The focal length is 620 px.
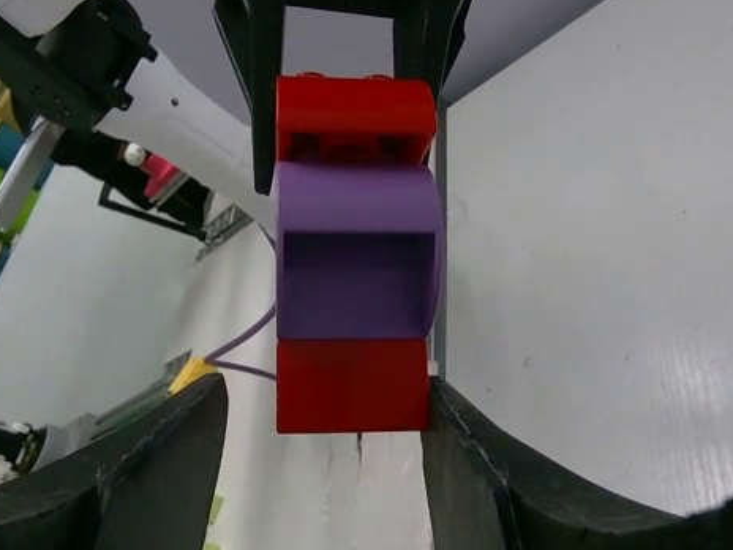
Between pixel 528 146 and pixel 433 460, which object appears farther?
pixel 528 146

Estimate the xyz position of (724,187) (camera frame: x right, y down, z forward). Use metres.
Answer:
(0.257, -0.063, 0.456)

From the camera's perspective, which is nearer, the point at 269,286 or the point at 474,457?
the point at 474,457

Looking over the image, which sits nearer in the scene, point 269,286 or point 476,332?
point 476,332

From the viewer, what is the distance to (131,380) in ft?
7.73

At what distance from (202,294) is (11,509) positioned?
1.06m

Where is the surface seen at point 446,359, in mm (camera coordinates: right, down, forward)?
(73, 79, 574)

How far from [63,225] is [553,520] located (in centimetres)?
262.4

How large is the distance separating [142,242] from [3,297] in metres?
0.57

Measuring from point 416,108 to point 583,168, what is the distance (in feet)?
1.58

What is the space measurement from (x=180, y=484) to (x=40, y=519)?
4.5cm

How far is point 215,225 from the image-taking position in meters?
1.21

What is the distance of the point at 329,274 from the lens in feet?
0.40

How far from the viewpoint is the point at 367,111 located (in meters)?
0.13

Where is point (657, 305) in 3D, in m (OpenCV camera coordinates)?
(0.207, 0.022, 0.447)

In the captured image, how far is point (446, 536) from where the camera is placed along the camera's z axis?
0.342 ft

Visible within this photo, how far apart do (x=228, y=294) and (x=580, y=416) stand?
26.87 inches

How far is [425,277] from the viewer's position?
12.5cm

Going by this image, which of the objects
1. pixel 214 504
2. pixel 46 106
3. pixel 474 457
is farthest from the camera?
pixel 214 504

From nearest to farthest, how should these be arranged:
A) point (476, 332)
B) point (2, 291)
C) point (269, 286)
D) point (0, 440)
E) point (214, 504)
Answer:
1. point (476, 332)
2. point (214, 504)
3. point (269, 286)
4. point (0, 440)
5. point (2, 291)

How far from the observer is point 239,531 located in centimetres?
67.8

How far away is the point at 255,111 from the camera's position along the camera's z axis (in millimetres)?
154

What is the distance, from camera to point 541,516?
65 mm
